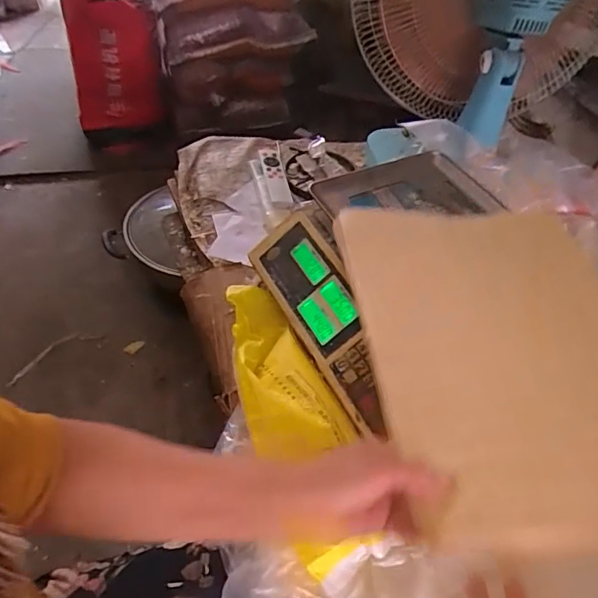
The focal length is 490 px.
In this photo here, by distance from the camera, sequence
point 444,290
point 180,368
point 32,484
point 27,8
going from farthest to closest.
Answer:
point 27,8 > point 180,368 > point 444,290 > point 32,484

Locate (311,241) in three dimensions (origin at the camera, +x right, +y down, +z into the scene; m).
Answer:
(0.015, -0.075, 0.638)

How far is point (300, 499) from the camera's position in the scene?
0.349 m

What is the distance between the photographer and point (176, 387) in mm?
1142

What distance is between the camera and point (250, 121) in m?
1.755

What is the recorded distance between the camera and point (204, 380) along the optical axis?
1133 millimetres

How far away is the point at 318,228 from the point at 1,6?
238.0 centimetres

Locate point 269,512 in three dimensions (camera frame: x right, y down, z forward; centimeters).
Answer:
(-2.1, 15.2, 34.8)

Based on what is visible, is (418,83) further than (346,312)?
Yes

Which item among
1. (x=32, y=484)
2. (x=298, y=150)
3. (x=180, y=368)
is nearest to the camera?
(x=32, y=484)

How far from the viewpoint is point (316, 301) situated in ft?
1.981

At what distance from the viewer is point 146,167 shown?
157.2 centimetres

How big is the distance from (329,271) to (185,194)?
39.1 centimetres

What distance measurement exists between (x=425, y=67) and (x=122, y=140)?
1.072 m

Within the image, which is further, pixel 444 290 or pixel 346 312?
pixel 346 312

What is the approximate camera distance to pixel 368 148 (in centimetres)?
98.3

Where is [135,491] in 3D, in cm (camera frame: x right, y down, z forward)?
(-12.1, 14.2, 35.6)

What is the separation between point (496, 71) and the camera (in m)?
0.713

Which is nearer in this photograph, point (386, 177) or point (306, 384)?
point (306, 384)

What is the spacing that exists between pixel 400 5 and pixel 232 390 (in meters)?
0.651

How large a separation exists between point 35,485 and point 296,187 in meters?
0.652

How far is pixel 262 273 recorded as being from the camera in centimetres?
66.2

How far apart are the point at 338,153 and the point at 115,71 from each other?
909 mm
